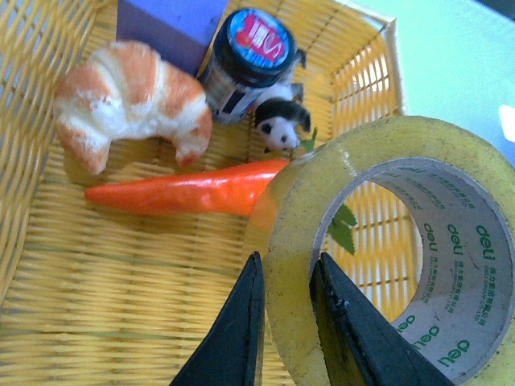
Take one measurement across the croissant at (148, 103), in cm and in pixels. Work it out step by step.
Physical size: about 9.1 cm
Edges: (54, 113), (205, 97)
Size in the image = sqrt((205 - 54)^2 + (113 - 97)^2) = 152 px
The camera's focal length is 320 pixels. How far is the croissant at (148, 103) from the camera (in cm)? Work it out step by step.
Distance = focal length * physical size / size in the image = 320 * 9.1 / 152 = 19.2 cm
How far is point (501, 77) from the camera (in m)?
0.472
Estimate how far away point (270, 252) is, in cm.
9.4
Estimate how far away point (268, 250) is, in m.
0.094
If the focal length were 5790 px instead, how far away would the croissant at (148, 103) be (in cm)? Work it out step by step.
Distance = focal length * physical size / size in the image = 5790 * 9.1 / 152 = 346.6 cm
